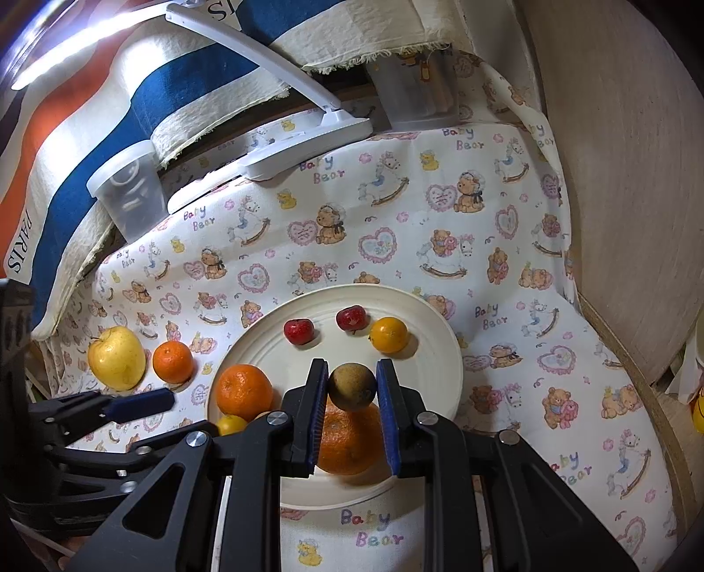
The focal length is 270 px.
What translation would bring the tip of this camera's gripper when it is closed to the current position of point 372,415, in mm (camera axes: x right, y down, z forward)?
(10, 26, 4)

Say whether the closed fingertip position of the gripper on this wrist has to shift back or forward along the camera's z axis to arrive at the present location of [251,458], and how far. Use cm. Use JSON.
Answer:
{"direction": "back", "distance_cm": 7.2}

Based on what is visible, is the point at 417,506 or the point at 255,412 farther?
the point at 255,412

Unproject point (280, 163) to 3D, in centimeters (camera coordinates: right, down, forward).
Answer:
(-6.1, -11.3, 20.4)

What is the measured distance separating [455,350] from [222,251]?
0.769 ft

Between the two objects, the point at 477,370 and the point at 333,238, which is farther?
the point at 333,238

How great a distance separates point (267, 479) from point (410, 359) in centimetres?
16.0

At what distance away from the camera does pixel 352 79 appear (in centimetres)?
26.3

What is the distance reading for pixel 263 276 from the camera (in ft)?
0.890

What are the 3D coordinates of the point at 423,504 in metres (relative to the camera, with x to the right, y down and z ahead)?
(0.040, 0.117, 0.116)

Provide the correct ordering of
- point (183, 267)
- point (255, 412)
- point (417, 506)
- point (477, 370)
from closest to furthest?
point (417, 506)
point (255, 412)
point (477, 370)
point (183, 267)

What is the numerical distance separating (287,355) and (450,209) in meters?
0.199

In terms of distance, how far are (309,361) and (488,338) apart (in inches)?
6.45

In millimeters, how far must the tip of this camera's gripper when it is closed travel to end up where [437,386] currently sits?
70

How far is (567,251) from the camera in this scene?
7.52 inches

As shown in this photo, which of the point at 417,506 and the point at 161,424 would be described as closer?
the point at 417,506

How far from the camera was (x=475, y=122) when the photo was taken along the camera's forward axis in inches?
8.30

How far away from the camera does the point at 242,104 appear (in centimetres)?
25.2

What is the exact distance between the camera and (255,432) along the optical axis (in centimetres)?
6.8

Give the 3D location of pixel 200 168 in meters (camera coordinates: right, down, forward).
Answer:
(-0.215, -0.182, 0.308)

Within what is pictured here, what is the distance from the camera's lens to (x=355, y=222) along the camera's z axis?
24.3 centimetres

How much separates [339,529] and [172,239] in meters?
0.300

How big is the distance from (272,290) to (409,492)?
229mm

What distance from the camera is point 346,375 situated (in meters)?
0.111

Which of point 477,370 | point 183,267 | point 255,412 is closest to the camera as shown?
point 255,412

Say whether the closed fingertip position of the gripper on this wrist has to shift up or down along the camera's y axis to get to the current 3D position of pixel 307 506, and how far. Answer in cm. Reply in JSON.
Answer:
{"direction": "down", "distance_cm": 7.2}

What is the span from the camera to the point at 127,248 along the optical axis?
9.66 inches
